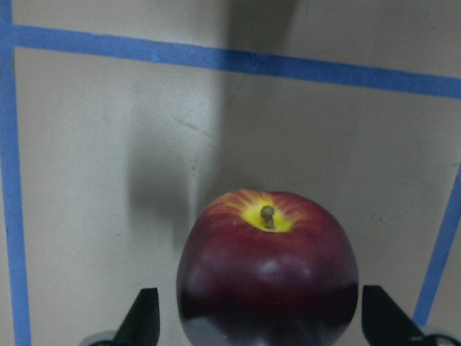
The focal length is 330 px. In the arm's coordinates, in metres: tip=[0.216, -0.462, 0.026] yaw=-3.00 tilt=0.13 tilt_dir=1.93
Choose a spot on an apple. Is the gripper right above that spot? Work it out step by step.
Apple: at (266, 274)
Going straight down, the gripper lands at: (258, 294)
Offset right in the picture: about 0.002 m
Offset up in the picture: about 0.025 m
Picture right, in the arm's axes = (cos(yaw), sin(yaw)) = (cos(-3.00), sin(-3.00)) = (-0.990, -0.141)
Picture up, in the arm's axes = (-sin(yaw), cos(yaw)) = (0.141, -0.990)
Move = offset right * picture right + offset up * picture up = 0.002 * (-0.990, -0.141) + 0.025 * (0.141, -0.990) = (0.002, -0.025) m
New position = tip + move = (0.216, -0.462) + (0.002, -0.025) = (0.218, -0.487) m
Length of the move = sqrt(0.002^2 + (-0.025)^2) = 0.025 m
Lined up (within 0.02 m)? 0.025 >= 0.02, so no
